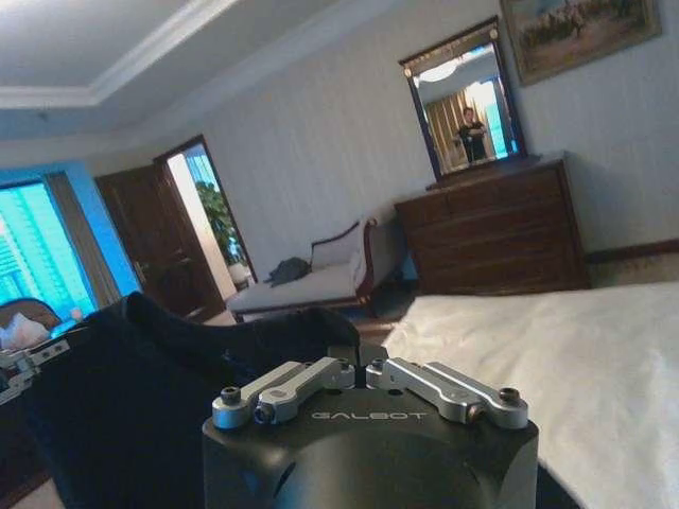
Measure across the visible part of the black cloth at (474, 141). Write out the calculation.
True span ≈ 25.8 cm
Endpoints: (470, 125), (479, 159)
Span in the image = √((479 − 470)² + (159 − 125)²) = 35 px
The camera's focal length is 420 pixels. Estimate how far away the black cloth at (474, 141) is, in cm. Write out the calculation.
Distance from the camera = focal length × true span / span in the image = 420 × 25.8 / 35 = 309.6 cm
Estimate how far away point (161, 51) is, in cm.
298.8
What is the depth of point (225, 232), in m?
5.763
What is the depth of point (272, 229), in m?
4.360
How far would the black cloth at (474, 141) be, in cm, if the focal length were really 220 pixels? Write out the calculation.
Distance from the camera = focal length × true span / span in the image = 220 × 25.8 / 35 = 162.2 cm
